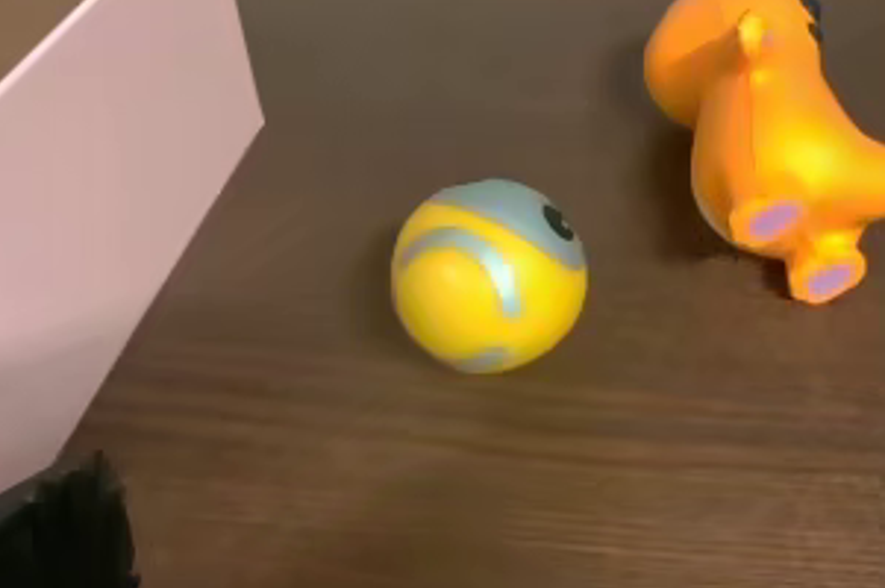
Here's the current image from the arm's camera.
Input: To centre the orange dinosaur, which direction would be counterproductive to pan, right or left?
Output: Left.
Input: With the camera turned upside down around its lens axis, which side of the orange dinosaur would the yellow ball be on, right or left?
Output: Right.
